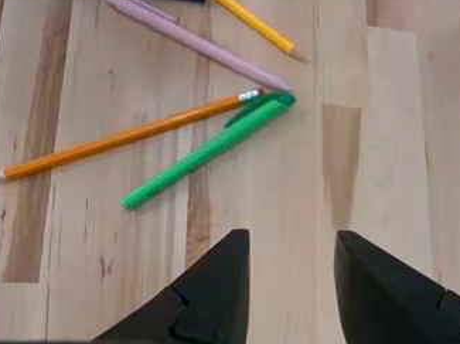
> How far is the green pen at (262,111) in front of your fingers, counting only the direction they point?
22.2 cm forward.
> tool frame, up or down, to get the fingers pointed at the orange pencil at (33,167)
Move down.
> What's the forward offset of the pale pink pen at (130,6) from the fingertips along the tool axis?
Around 25.3 cm forward.
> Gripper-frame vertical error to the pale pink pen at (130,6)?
Around 5.7 cm up, I think.
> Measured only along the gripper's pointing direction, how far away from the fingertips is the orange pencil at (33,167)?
17.9 cm more.
